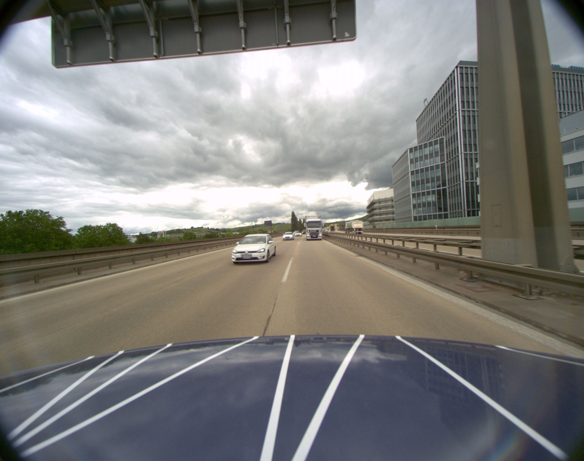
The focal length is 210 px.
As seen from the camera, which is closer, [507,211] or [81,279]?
[507,211]

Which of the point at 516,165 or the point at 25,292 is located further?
the point at 25,292

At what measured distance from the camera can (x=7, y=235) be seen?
5211 centimetres

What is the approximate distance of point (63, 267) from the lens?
24.3 feet

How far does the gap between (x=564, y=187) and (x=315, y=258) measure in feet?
29.8

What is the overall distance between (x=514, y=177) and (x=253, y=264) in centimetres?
915

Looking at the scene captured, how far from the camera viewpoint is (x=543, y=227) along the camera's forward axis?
13.9 ft

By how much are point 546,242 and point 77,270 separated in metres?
14.0

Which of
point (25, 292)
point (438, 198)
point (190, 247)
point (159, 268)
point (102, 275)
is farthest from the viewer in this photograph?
point (438, 198)

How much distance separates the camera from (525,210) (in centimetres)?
410

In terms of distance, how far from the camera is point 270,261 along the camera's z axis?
11.4 m

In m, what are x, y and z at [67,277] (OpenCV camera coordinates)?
(-9.33, 1.85, 8.48)

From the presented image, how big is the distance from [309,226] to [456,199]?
195 ft

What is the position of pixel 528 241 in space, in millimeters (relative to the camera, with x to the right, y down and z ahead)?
(4685, 174, 4091)

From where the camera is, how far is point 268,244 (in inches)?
428

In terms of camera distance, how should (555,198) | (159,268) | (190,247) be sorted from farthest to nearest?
(190,247)
(159,268)
(555,198)

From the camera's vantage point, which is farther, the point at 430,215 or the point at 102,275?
the point at 430,215

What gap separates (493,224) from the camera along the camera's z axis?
463 cm

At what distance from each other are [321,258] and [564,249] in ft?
28.0

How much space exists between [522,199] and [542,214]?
2.09 feet

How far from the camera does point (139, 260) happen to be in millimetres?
12507

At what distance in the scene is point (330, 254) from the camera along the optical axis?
523 inches

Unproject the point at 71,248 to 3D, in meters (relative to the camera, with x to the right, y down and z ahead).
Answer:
(-66.83, 4.64, 61.88)
